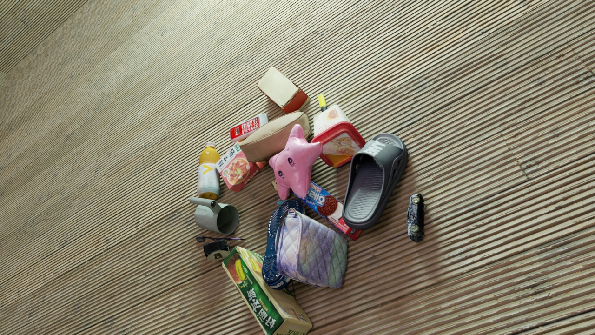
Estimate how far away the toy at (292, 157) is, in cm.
103.6
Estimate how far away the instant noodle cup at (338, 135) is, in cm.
108.2
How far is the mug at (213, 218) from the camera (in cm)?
119.8
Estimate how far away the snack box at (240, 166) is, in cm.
126.4
